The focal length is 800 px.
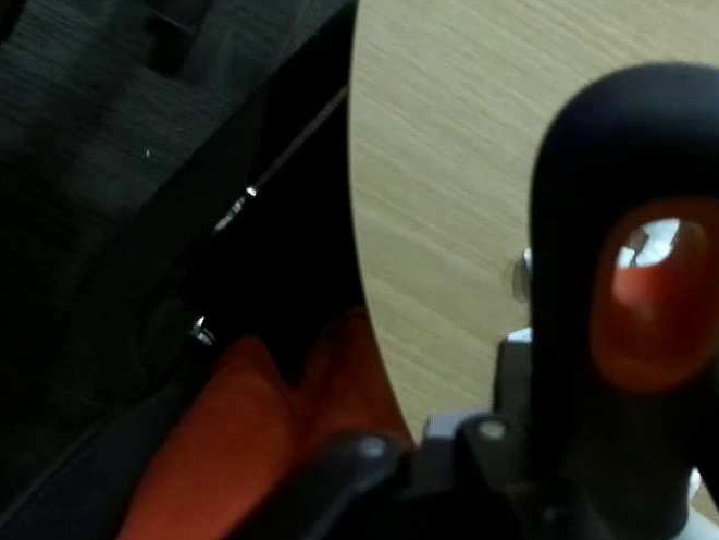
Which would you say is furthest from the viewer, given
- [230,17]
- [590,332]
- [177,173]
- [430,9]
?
[230,17]

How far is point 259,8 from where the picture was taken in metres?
1.161

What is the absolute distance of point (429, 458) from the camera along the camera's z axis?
0.124 metres

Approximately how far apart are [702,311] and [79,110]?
3.910ft

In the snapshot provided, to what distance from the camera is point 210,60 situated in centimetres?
117.8

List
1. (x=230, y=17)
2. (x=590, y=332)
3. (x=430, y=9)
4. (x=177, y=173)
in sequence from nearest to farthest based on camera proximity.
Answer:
(x=590, y=332), (x=430, y=9), (x=177, y=173), (x=230, y=17)

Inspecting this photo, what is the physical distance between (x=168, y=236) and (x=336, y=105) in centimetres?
14.9

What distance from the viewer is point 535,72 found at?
443 mm

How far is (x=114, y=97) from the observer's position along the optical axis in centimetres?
119.3

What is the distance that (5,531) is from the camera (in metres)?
0.413

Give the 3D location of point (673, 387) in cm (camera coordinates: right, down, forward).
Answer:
(5.1, 1.9, 12.5)

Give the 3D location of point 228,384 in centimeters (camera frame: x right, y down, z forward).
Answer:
(-9.1, 8.2, 57.7)

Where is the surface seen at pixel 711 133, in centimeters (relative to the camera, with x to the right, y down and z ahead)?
(4.4, -1.7, 9.5)

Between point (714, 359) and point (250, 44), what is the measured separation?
1.121 metres

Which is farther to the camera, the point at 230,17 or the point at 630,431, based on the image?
the point at 230,17

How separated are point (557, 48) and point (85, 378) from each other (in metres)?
1.033

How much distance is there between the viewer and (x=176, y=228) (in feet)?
1.882

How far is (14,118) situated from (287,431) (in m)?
0.848

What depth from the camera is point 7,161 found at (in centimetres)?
121.4

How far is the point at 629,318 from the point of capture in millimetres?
121

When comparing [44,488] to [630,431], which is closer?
[630,431]
